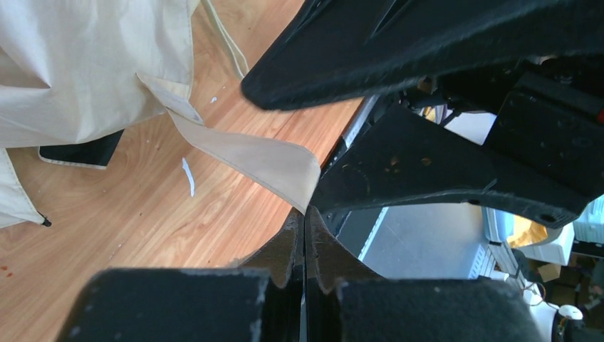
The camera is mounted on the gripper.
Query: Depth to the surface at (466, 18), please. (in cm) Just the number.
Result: 6.9
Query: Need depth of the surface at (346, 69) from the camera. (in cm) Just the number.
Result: 7.7
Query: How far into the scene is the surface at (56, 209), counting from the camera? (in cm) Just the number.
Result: 20.6
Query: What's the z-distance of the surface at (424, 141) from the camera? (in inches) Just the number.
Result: 6.3
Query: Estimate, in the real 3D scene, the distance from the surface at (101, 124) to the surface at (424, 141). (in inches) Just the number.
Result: 6.1
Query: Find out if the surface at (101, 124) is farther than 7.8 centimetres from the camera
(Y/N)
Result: Y
